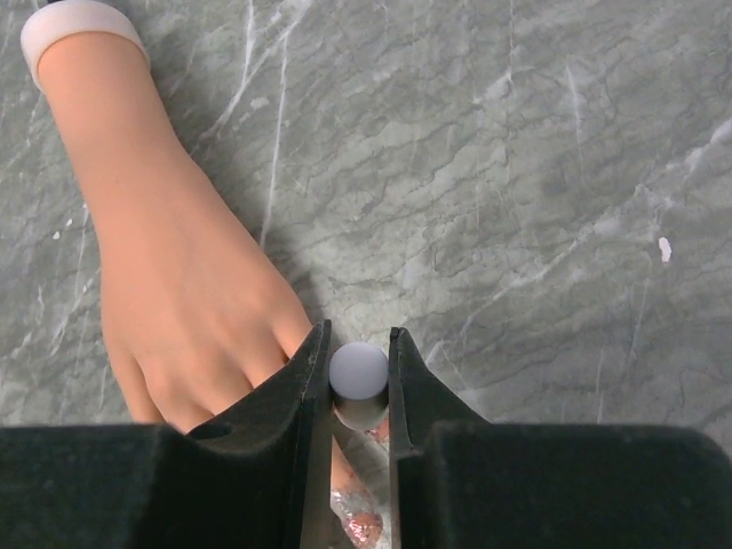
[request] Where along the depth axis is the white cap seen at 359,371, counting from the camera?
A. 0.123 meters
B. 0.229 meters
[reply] A
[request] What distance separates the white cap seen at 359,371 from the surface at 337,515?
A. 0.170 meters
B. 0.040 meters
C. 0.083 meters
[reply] C
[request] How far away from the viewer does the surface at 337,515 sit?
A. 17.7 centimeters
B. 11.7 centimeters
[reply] A
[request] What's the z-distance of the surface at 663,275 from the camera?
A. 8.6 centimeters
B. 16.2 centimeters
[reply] B
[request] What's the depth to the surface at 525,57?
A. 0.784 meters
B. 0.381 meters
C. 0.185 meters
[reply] C
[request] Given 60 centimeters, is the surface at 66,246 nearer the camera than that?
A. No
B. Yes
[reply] B
